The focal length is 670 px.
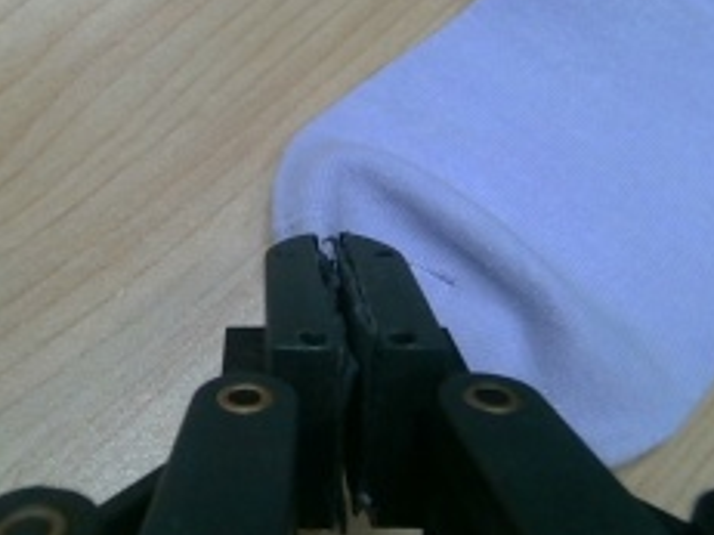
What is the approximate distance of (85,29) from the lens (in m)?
0.136

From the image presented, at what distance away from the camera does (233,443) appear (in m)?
0.063

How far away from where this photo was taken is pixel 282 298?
0.084 metres

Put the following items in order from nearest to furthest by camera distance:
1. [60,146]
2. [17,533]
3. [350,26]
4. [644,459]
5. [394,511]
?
1. [17,533]
2. [394,511]
3. [644,459]
4. [60,146]
5. [350,26]

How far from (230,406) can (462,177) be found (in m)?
0.067

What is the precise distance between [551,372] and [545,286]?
0.042 feet

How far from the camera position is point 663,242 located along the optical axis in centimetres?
12.1

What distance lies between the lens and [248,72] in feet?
0.457

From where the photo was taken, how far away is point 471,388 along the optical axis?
0.074m

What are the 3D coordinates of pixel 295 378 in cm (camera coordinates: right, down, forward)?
(-0.7, 1.2, 7.5)

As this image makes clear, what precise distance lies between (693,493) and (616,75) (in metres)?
0.086

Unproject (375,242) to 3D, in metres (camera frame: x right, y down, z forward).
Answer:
(0.002, -0.004, 0.098)

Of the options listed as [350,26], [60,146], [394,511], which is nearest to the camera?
[394,511]

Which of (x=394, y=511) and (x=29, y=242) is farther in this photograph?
(x=29, y=242)

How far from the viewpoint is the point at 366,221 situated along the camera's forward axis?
0.360ft

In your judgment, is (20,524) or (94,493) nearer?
(20,524)

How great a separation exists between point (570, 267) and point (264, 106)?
66mm

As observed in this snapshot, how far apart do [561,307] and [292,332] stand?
46 mm

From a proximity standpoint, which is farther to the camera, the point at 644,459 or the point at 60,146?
the point at 60,146

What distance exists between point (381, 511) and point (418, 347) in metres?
0.020

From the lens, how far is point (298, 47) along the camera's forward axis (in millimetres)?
145

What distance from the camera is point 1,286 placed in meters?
0.107

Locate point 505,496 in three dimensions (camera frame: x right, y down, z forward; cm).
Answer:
(1.2, 2.0, 6.0)
